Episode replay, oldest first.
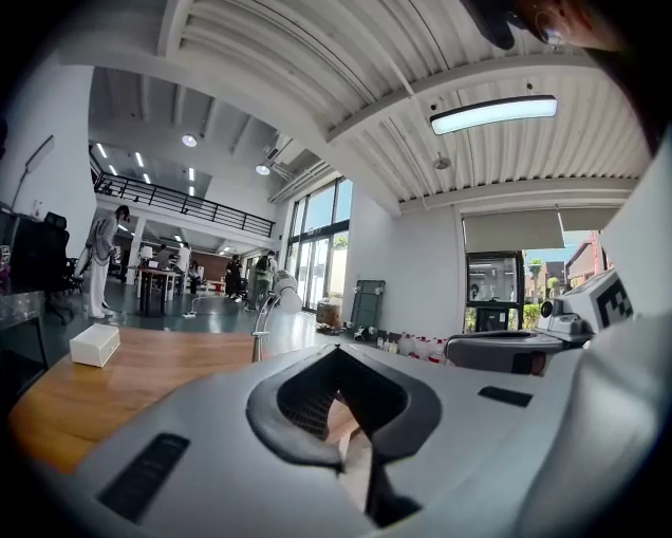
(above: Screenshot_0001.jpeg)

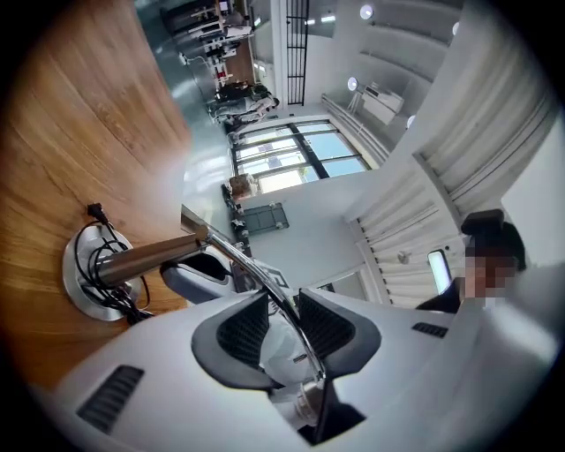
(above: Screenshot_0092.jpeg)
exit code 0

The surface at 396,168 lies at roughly 1.25 meters from the camera.
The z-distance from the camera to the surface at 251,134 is 4.55 meters.
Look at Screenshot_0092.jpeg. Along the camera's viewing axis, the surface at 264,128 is 4.61 meters out.
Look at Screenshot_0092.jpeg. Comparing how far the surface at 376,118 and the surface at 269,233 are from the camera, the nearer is the surface at 269,233.
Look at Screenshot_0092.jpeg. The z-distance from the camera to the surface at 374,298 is 2.29 meters.
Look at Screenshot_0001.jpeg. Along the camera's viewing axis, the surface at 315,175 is 5.14 meters out.
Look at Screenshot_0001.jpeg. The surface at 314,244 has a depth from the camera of 5.14 meters.
